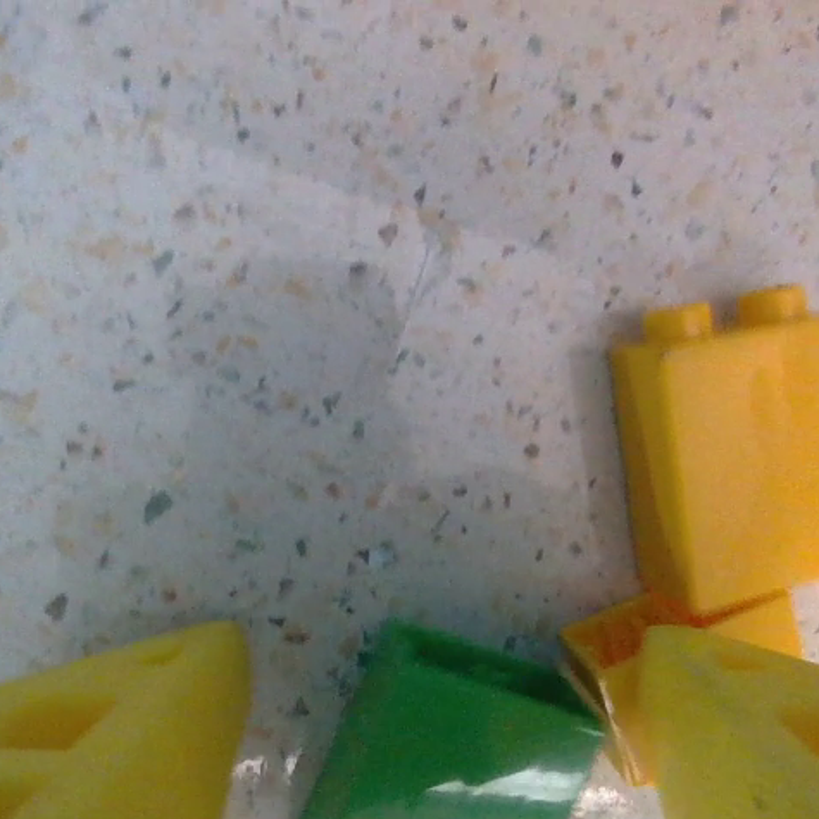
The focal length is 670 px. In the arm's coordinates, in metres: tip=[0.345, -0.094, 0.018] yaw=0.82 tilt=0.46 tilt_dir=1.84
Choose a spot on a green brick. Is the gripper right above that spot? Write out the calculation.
Green brick: pixel (457, 731)
Where the gripper would land: (441, 659)
Gap right in the image ≈ 0.000 m
Gap up in the image ≈ -0.006 m
Image right, in the arm's axes = (cos(yaw), sin(yaw)) = (cos(0.82), sin(0.82)) = (0.682, 0.731)
Image up, in the arm's axes = (-sin(yaw), cos(yaw)) = (-0.731, 0.682)
Move = gap right * image right + gap up * image up = 0.000 * (0.682, 0.731) + (-0.006) * (-0.731, 0.682) = (0.004, -0.004) m
New position = tip + move = (0.345, -0.094) + (0.004, -0.004) = (0.349, -0.098) m
Distance to move = sqrt(0.004^2 + (-0.004)^2) = 0.006 m
Lined up (within 0.02 m)? 0.006 < 0.02, so yes
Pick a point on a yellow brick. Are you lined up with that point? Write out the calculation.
Yellow brick: pixel (743, 449)
Where the gripper would land: (441, 659)
Gap right in the image ≈ 0.041 m
Gap up in the image ≈ 0.029 m
Image right, in the arm's axes = (cos(yaw), sin(yaw)) = (cos(0.82), sin(0.82)) = (0.682, 0.731)
Image up, in the arm's axes = (-sin(yaw), cos(yaw)) = (-0.731, 0.682)
Move = gap right * image right + gap up * image up = 0.041 * (0.682, 0.731) + 0.029 * (-0.731, 0.682) = (0.007, 0.050) m
New position = tip + move = (0.345, -0.094) + (0.007, 0.050) = (0.352, -0.044) m
Distance to move = sqrt(0.007^2 + 0.050^2) = 0.050 m
Lined up (within 0.02 m)? 0.050 >= 0.02, so no
